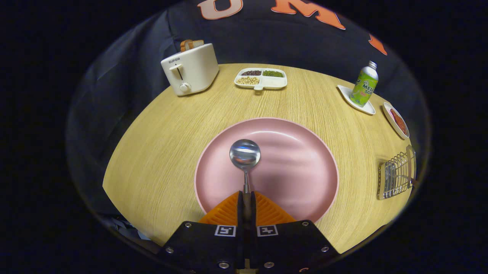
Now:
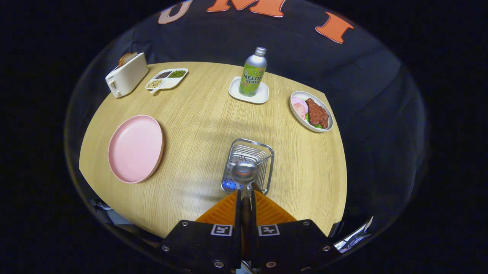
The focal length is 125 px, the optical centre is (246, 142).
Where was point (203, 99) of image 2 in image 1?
[329, 106]
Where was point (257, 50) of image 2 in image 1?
[370, 63]
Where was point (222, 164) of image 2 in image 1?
[375, 178]
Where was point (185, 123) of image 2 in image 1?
[331, 133]
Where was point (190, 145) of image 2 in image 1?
[349, 161]
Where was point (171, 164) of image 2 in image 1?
[337, 191]
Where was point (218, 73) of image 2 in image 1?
[316, 79]
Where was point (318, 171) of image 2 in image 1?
out of view
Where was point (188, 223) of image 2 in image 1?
on the gripper
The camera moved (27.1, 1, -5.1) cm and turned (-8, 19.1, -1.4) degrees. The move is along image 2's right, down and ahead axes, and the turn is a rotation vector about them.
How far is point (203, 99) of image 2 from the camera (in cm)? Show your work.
Same point in image 1: (329, 106)
Lens distortion: too large to triangulate
Depth by eye ≈ 36.6 cm
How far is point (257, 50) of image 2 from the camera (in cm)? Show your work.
Same point in image 1: (370, 63)
Lens distortion: too large to triangulate
Depth by eye ≈ 23.9 cm
